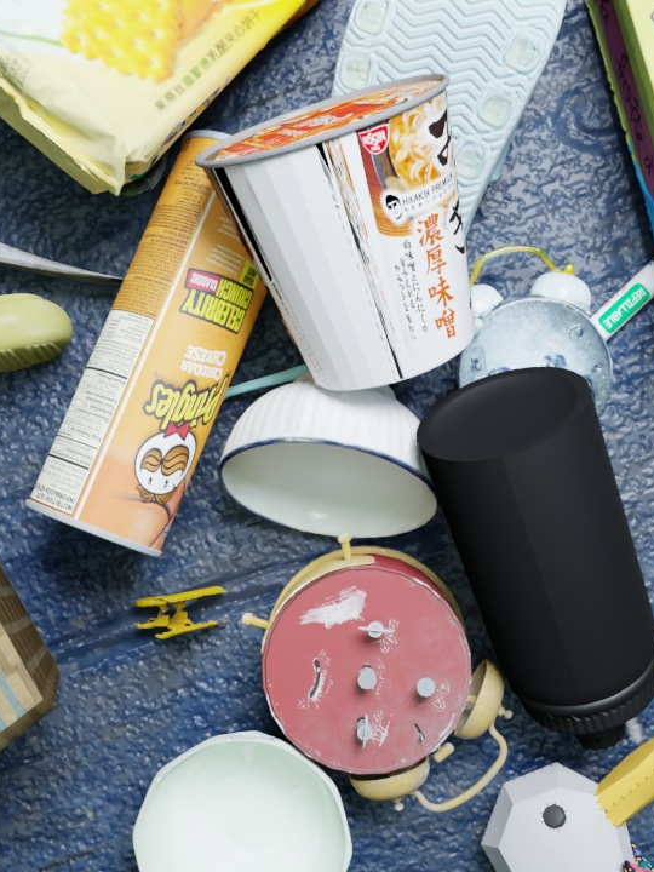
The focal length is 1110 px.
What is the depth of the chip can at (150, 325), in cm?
59.4
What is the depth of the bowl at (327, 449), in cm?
60.0
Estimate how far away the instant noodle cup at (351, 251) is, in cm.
53.9
